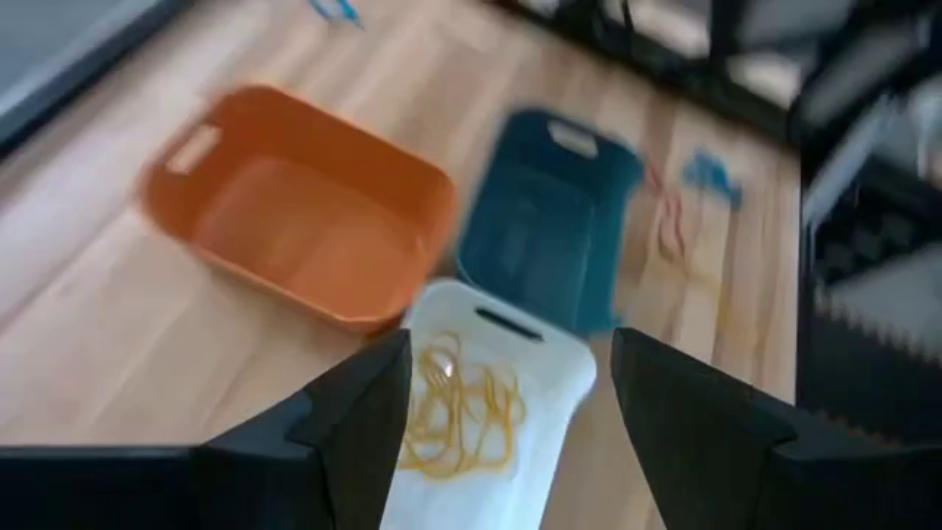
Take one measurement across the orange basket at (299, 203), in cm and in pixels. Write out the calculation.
Physical span: about 14.8 cm
Edge pixels: (258, 283), (339, 121)
Span in the image = sqrt((339 - 258)^2 + (283 - 121)^2) = 181 px
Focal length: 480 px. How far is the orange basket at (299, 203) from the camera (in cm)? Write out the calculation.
Distance = focal length * physical span / span in the image = 480 * 14.8 / 181 = 39.2 cm
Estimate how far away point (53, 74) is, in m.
0.41
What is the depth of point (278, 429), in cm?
6.2
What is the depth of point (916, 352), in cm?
160.3
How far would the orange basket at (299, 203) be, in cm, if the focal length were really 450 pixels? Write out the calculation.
Distance = focal length * physical span / span in the image = 450 * 14.8 / 181 = 36.8 cm
